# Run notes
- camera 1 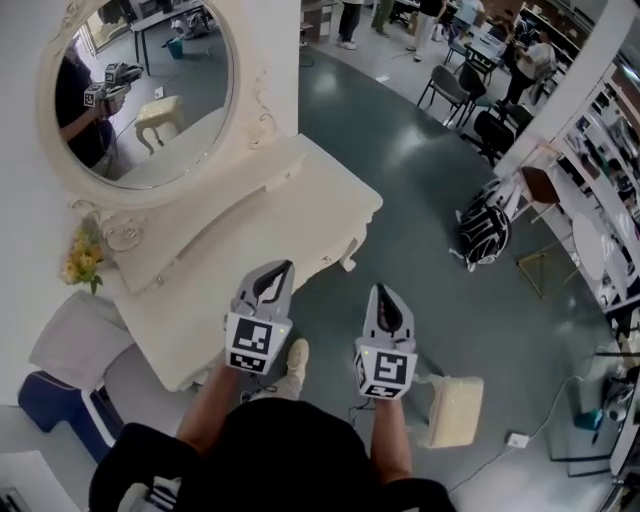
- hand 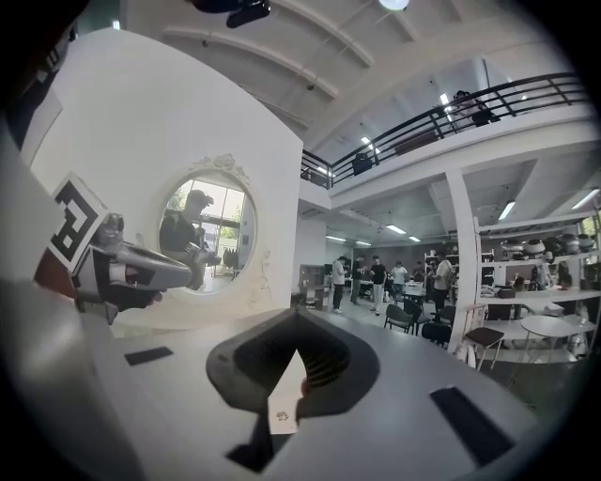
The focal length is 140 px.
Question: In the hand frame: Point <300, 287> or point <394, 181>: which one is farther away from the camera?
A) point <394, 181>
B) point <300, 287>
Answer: B)

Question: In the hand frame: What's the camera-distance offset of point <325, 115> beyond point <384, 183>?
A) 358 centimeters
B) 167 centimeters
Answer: B)

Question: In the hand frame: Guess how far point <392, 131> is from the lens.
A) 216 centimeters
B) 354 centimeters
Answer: A)

